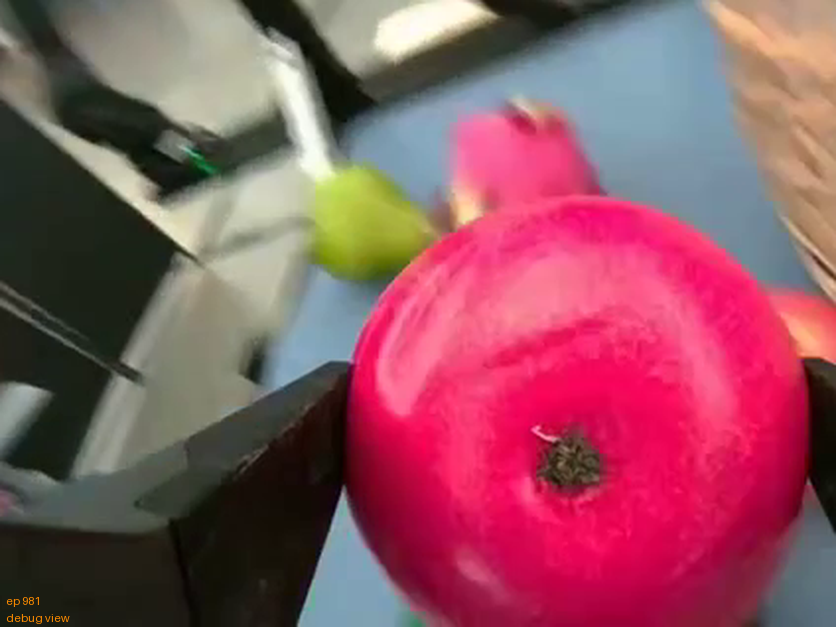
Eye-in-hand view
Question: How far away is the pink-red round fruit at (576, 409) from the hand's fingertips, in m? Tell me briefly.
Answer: 0.026 metres in a straight line.

